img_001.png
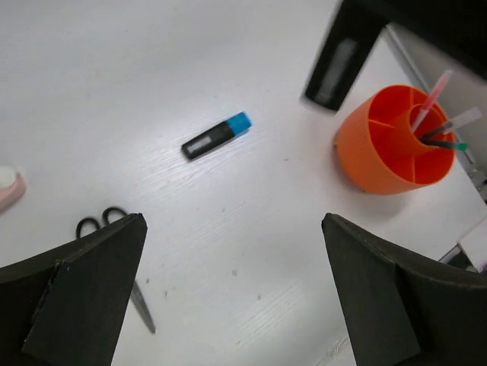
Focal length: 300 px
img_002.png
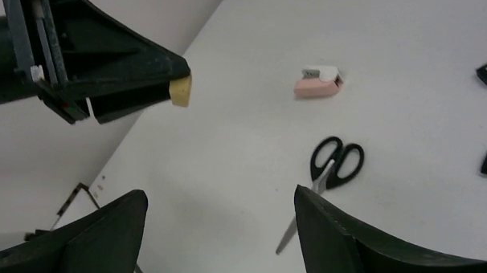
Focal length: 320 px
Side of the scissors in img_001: left.
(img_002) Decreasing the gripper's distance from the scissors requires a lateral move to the right.
